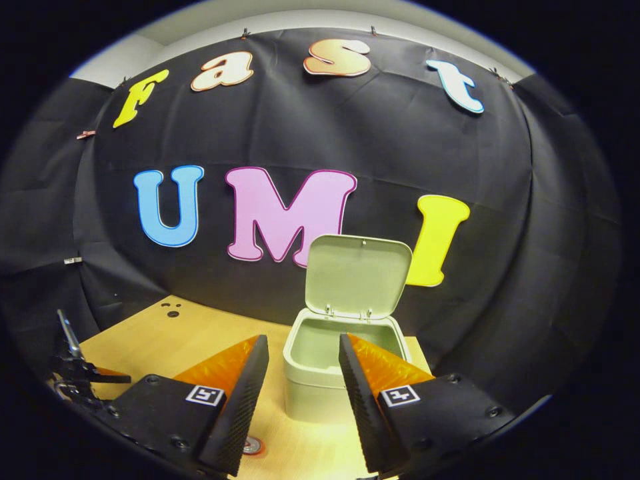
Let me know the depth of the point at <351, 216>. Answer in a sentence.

The point at <351, 216> appears at a camera distance of 52.9 cm.

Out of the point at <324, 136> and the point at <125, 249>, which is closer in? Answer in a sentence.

Weighing the point at <324, 136> against the point at <125, 249> for camera distance, the nearer is the point at <324, 136>.

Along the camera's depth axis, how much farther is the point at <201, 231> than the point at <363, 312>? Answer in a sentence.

The depth of the point at <201, 231> minus the depth of the point at <363, 312> comes out to 17.1 cm.

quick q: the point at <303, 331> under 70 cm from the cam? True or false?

True.

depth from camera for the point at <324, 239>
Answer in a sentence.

The distance between the lens and the point at <324, 239> is 36.6 cm.

